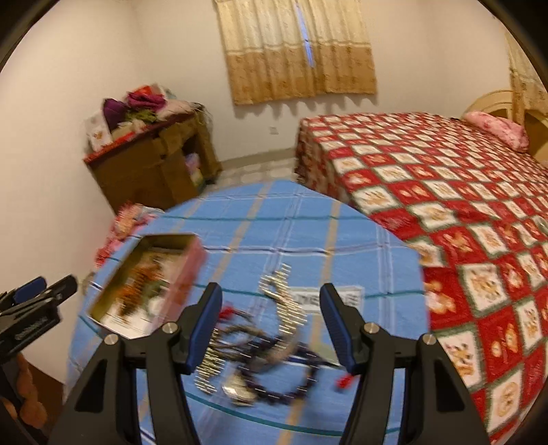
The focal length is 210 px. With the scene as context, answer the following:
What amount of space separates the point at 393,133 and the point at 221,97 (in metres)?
1.742

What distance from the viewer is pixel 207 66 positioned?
1.536m

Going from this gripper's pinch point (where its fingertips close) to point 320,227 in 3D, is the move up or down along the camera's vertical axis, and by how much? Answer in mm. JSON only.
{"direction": "up", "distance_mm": 46}

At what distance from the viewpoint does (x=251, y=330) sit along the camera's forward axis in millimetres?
227

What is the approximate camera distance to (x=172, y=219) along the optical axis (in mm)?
456

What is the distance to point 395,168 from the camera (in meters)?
0.464

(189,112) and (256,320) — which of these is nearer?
(256,320)

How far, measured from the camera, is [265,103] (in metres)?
1.851

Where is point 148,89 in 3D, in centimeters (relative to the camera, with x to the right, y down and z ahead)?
(-103.0, -124.5, 127.5)

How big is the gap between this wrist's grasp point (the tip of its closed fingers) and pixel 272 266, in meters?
0.170

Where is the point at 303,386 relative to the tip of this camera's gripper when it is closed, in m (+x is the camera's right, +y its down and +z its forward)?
(0.034, 0.113, 0.035)

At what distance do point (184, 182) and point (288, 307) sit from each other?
1.326m

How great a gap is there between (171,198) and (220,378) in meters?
1.226

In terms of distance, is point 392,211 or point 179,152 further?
point 179,152

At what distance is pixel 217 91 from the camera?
1733mm

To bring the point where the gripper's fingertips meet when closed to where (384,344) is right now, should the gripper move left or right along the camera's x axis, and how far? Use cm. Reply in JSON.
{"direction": "right", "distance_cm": 4.1}

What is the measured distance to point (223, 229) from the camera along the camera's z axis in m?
0.390

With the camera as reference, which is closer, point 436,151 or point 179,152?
point 436,151

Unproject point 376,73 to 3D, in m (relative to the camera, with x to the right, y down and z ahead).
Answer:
(1.156, -1.694, 1.505)

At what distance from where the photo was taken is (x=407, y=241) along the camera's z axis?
11.25 inches

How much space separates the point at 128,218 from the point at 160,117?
78.6cm

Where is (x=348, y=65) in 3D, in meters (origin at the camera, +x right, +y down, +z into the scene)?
(0.805, -1.668, 1.462)

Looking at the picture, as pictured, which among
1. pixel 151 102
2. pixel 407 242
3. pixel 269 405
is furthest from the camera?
pixel 151 102

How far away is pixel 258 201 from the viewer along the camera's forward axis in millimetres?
435

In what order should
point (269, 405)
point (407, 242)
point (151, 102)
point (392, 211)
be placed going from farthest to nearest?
point (151, 102) → point (392, 211) → point (407, 242) → point (269, 405)

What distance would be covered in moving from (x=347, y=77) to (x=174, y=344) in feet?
7.659

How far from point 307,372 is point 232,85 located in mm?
2212
